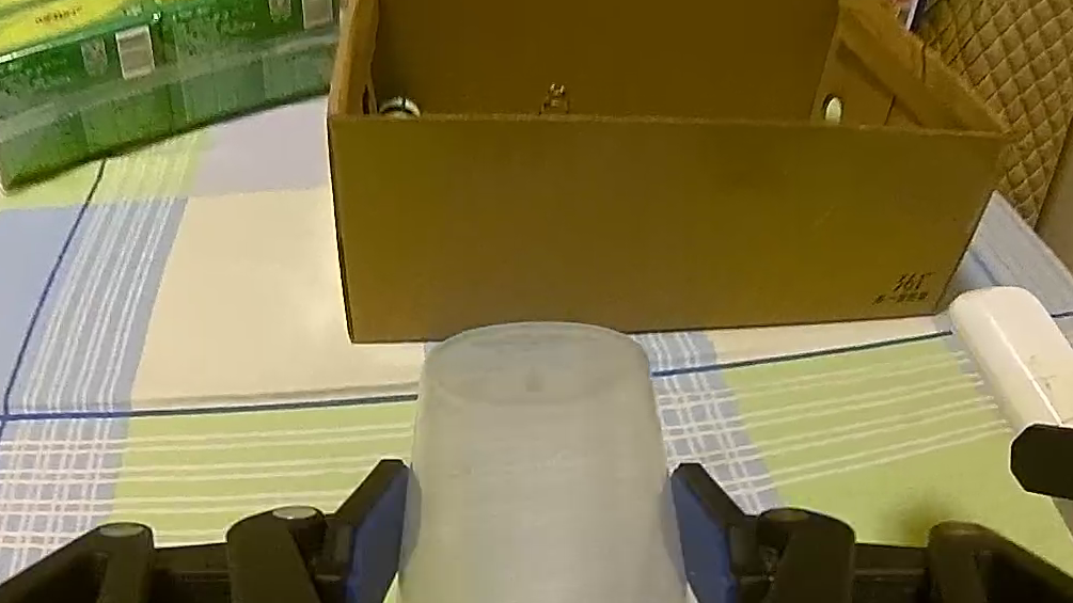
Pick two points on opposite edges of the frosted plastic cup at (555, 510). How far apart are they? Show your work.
Physical size ~ 4.5 cm
Endpoints: (406, 510), (673, 510)
Size in pixels = 673 - 406 = 267 px
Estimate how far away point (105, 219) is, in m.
0.44
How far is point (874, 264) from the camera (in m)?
0.40
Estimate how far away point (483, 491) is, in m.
0.13
